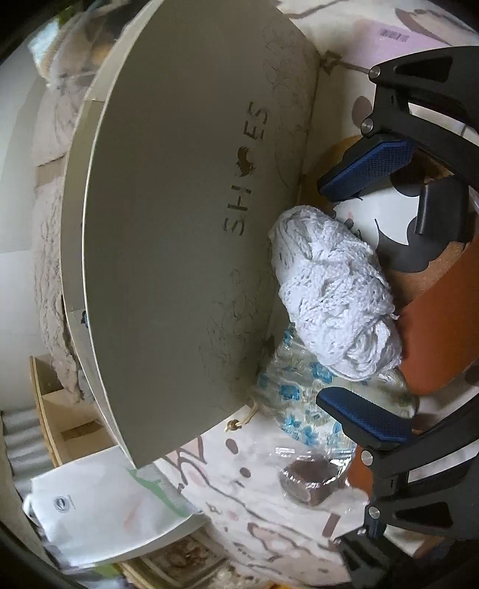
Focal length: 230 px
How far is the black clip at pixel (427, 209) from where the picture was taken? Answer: about 6.6 centimetres
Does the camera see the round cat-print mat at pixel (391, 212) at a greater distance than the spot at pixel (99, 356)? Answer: yes
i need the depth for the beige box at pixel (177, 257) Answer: about 8.3 centimetres
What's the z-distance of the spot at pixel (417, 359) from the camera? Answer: about 8.0 centimetres
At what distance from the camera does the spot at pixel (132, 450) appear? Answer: about 9.7 centimetres
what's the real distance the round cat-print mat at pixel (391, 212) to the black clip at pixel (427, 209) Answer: about 2.8 centimetres
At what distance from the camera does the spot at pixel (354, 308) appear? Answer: about 8.2 centimetres
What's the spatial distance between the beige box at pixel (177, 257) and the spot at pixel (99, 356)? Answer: about 5.0 centimetres
